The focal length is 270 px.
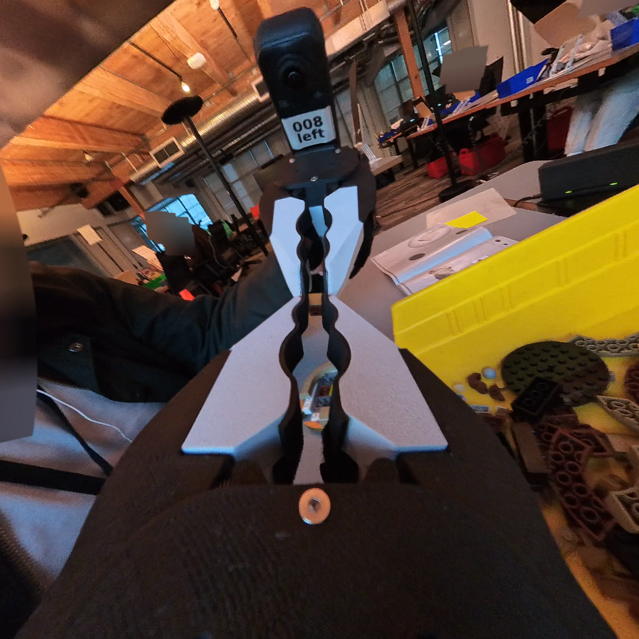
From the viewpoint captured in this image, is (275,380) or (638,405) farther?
(638,405)

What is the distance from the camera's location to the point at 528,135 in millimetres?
2511

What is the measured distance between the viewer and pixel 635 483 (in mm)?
135

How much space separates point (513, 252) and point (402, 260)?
0.329 m

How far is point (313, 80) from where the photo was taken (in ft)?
0.596

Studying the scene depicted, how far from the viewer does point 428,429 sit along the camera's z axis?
0.223 ft

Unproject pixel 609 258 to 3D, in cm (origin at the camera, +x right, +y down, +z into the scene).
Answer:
(23.2, -4.9, 21.4)

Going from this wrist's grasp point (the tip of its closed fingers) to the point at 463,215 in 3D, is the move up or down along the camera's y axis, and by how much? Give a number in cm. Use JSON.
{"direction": "up", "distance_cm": 21.5}

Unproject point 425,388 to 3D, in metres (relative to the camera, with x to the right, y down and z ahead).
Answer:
(0.032, 0.020, 0.079)

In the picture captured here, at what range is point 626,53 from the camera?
1309 mm

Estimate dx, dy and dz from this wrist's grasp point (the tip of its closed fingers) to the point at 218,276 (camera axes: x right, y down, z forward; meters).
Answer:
(-1.264, -0.524, 3.217)

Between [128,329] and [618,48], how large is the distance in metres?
2.665

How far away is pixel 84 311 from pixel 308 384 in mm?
308

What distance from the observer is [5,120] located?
2687mm

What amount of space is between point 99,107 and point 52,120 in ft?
2.215

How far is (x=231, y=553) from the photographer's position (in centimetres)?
4.4

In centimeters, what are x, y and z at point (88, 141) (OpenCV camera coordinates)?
(-384.9, -296.7, 446.4)

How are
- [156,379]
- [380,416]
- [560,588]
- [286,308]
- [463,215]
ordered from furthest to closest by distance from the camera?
[463,215] → [156,379] → [286,308] → [380,416] → [560,588]

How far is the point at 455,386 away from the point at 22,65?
13.982 ft

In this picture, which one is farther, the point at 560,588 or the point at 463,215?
the point at 463,215

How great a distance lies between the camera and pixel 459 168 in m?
3.628

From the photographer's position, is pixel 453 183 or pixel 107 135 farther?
pixel 107 135

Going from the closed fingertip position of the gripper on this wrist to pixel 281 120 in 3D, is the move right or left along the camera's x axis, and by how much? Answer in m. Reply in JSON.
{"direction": "left", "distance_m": 0.028}

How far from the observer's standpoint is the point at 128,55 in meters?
3.693

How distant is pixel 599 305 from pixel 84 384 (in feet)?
1.747

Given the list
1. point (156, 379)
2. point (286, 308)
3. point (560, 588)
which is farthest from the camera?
point (156, 379)

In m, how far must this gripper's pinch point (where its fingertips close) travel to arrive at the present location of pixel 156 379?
0.352
